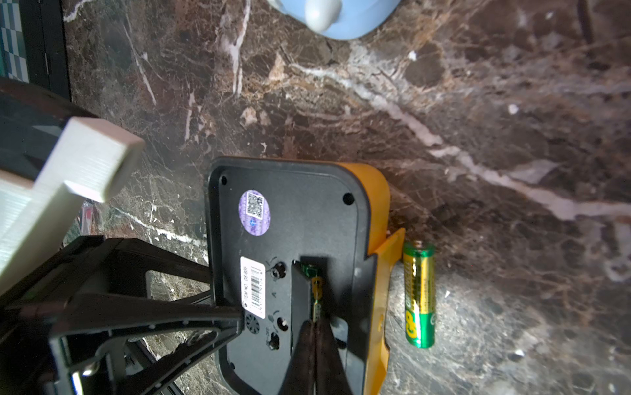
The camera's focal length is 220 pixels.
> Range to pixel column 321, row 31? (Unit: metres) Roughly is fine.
0.09
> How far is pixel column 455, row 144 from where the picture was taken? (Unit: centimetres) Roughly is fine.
10
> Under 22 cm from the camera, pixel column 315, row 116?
Yep.
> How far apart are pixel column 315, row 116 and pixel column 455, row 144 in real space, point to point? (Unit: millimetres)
74
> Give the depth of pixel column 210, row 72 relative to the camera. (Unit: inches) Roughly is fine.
7
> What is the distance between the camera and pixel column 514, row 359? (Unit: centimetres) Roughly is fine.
10
